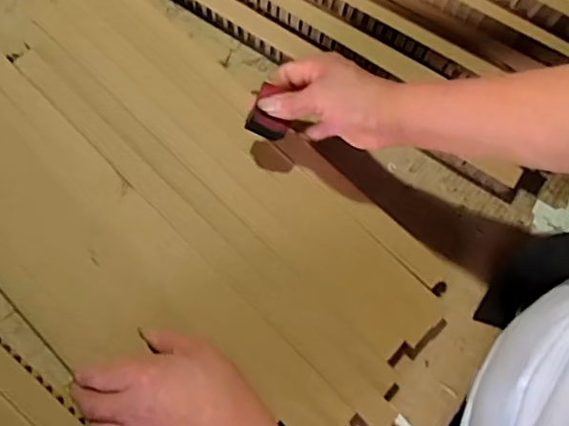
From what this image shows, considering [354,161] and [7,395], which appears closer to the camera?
[7,395]

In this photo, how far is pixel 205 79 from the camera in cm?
60.0

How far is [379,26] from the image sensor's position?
58.1cm

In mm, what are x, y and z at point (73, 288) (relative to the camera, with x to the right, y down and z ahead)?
(-189, 67, 528)

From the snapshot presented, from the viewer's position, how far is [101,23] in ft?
1.97

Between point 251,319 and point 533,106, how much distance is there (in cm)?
29.2

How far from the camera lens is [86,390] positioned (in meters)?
0.49

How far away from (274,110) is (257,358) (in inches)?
8.66

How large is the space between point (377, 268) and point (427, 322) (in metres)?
0.07

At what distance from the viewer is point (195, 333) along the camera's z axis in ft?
1.73

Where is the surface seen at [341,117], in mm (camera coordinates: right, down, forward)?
(47, -79, 489)

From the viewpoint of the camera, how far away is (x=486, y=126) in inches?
17.00

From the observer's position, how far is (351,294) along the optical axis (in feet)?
1.82

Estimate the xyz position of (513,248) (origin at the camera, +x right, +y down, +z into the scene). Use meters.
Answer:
(0.226, 0.034, 0.600)

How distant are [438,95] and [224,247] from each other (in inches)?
9.25

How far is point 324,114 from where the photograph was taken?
49.4 cm

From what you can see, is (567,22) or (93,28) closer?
(567,22)

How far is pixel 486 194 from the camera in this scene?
0.61 meters

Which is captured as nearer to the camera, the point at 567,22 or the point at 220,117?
the point at 567,22

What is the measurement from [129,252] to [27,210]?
105mm

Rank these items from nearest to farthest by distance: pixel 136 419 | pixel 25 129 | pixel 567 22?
pixel 136 419 → pixel 567 22 → pixel 25 129

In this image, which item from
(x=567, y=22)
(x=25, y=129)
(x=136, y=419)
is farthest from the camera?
(x=25, y=129)

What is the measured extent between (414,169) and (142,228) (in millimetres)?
283
